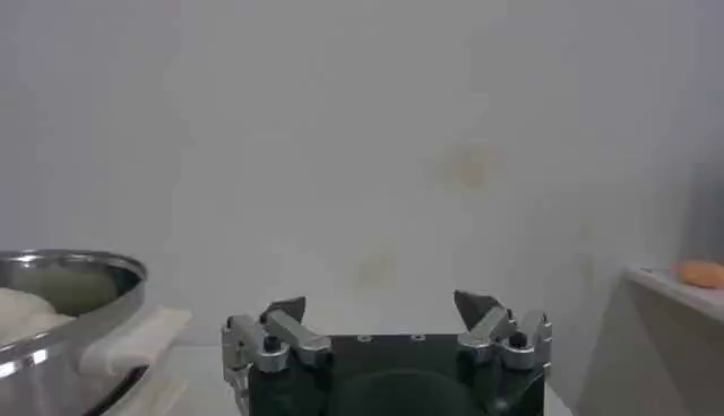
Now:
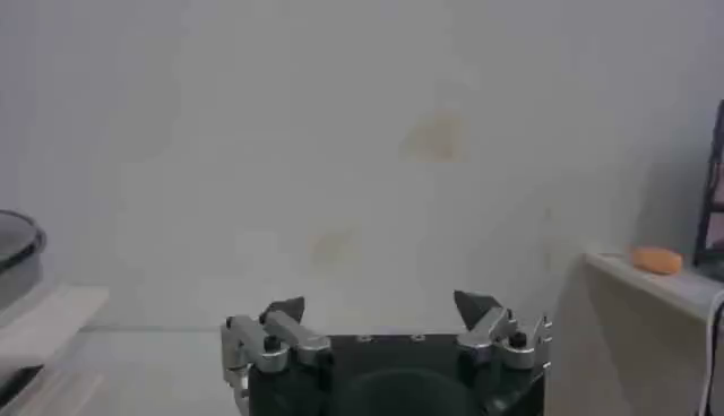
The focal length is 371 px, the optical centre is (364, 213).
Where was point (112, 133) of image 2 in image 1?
[192, 181]
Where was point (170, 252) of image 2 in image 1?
[238, 278]
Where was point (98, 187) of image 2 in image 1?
[182, 225]
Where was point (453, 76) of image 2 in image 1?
[478, 110]
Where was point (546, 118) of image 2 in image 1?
[573, 140]
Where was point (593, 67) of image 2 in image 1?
[616, 89]
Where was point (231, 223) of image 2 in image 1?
[288, 251]
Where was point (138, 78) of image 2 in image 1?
[211, 135]
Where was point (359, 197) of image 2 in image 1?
[398, 224]
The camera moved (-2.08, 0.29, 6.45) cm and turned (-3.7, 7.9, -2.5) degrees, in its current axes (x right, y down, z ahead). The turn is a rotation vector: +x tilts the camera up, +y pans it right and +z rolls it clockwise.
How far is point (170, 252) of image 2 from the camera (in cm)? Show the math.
In image 1: (238, 278)
Lens distortion: small
Without the rotation = (238, 278) rotated by (3.7, -7.9, 2.5) degrees = (177, 250)
Disparity in x = 177 - 170 = 7 px, too small to triangulate
Estimated depth: about 53.9 cm
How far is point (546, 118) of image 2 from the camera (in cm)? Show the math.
In image 1: (573, 140)
Lens distortion: small
Without the rotation = (573, 140) rotated by (3.7, -7.9, 2.5) degrees = (516, 128)
Disparity in x = 516 - 546 = -30 px
Pixels from centre = 516 - 364 = 152 px
Depth = (focal length * move right - pixels from centre * move ahead) / disparity = (371 * (-2.08) - 152 * 6.45) / (-30) = (-771.68 - 980.4) / (-30) = -1752.08 / (-30) = 58.4 cm
